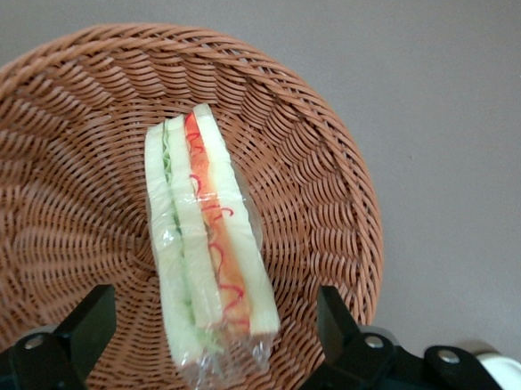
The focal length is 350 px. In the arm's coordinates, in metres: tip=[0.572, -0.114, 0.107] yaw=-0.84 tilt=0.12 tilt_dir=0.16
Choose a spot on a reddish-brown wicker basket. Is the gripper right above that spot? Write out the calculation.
Reddish-brown wicker basket: pixel (65, 185)
Where the gripper would land: (219, 291)
Error right in the picture ~ -0.110 m
Error up in the picture ~ 0.045 m
Picture right, in the arm's axes = (cos(yaw), sin(yaw)) = (cos(-0.84), sin(-0.84)) = (0.667, -0.745)
Picture up, in the arm's axes = (-sin(yaw), cos(yaw)) = (0.745, 0.667)
Move = error right * picture right + error up * picture up = -0.110 * (0.667, -0.745) + 0.045 * (0.745, 0.667) = (-0.040, 0.112) m
Goal = tip + move = (0.572, -0.114) + (-0.040, 0.112) = (0.532, -0.002) m
Distance to move = sqrt((-0.040)**2 + 0.112**2) = 0.119 m
Lined up (within 0.02 m)? 0.119 >= 0.02, so no
